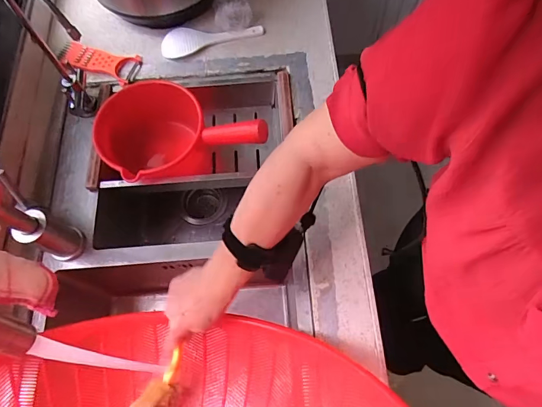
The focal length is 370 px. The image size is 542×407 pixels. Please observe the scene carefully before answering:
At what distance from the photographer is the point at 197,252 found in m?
0.555

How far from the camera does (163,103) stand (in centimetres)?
68.9

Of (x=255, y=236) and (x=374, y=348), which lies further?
(x=374, y=348)

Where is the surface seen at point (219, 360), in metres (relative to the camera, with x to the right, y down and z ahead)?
(-0.076, 0.235, 0.557)

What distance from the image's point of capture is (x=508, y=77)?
20.1cm

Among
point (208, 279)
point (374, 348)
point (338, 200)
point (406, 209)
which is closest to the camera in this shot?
point (208, 279)

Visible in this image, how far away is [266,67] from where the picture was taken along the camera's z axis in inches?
27.71

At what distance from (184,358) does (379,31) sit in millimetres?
1343

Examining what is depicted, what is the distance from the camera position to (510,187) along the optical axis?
22.8 cm

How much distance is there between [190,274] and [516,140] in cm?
39.4

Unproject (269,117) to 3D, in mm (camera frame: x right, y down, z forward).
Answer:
(-3, -176, 763)

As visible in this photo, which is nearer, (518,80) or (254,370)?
(518,80)

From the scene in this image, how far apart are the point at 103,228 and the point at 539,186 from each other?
726 millimetres

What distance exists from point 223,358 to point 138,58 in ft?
1.866

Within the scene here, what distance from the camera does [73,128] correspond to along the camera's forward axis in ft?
2.224

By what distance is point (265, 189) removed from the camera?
1.267 ft

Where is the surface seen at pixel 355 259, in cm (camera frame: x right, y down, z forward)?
(12.4, 8.2, 54.9)

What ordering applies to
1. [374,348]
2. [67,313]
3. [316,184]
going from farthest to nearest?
[67,313] > [374,348] > [316,184]

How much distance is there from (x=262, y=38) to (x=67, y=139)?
408 millimetres

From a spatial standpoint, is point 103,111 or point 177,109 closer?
point 103,111

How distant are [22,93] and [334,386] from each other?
740mm

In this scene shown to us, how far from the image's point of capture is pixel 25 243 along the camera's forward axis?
48.6 centimetres

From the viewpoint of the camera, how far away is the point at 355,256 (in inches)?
21.69
